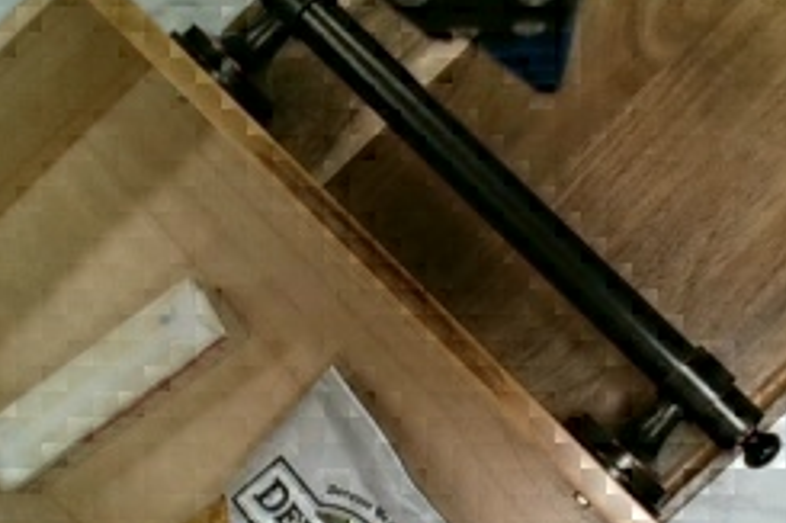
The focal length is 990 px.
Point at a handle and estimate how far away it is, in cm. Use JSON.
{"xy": [518, 210], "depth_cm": 38.8}
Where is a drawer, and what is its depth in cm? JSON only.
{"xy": [49, 258], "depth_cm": 45.7}
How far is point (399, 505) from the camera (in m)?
0.415
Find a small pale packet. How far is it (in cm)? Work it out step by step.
Position in the image: (91, 380)
Endpoints: (78, 356), (119, 413)
Size in the image = √((119 − 78)² + (413 − 356)²) = 70 px
Real size ≈ 3.0 cm
Depth = focal length × real size ÷ size in the image = 990 × 3.0 ÷ 70 = 42.4 cm
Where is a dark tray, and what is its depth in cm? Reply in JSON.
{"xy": [771, 162], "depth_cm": 45.3}
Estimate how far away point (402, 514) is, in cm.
41.4
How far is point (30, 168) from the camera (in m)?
0.450
